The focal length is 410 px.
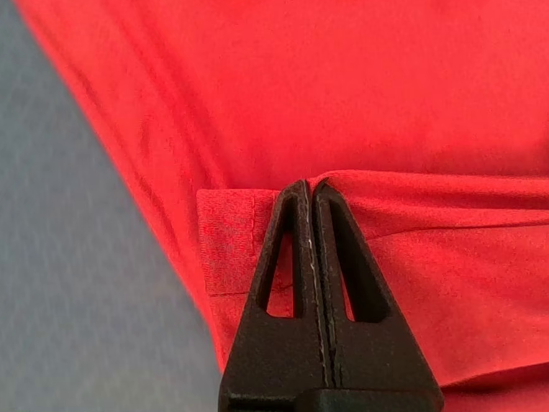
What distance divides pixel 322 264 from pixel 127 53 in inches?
4.02

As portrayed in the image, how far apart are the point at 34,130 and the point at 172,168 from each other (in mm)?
56

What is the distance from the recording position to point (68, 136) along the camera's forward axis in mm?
149

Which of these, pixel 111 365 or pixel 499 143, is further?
pixel 111 365

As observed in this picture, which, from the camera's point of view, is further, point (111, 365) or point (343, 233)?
point (111, 365)

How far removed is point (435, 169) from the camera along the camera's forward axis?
135mm

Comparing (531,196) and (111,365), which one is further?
(111,365)

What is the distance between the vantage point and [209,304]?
0.14 meters

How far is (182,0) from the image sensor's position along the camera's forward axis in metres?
0.14

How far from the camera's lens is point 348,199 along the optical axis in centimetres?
13.3

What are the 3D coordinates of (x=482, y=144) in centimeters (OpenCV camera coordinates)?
(6.9, -2.0, 13.4)

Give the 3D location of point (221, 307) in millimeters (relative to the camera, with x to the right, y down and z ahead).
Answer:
(-18, 35, 139)

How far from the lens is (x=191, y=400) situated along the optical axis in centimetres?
16.0

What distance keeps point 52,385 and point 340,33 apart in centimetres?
17.5

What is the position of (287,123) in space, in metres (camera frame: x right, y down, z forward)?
(0.004, -0.029, 0.140)

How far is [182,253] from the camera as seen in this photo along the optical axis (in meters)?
0.15

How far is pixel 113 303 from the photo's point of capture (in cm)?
15.6

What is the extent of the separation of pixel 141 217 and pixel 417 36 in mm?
114

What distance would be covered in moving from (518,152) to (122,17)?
142 millimetres

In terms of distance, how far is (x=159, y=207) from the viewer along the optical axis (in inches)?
5.81
